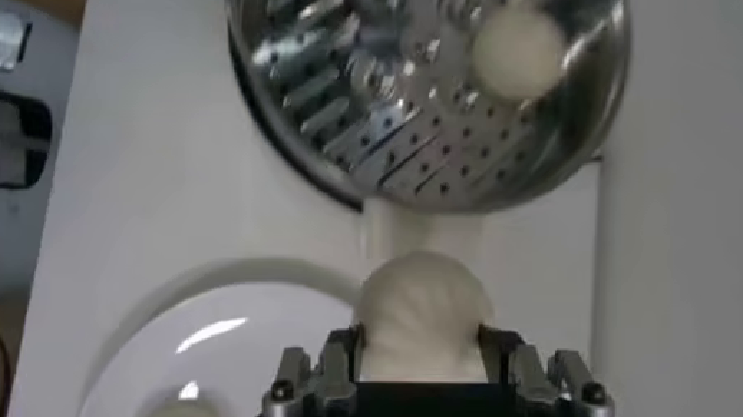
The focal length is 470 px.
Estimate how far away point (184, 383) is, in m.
0.441
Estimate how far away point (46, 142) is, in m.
0.874
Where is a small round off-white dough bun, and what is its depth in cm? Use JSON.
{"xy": [519, 42], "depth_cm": 37.7}
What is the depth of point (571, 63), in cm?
39.0
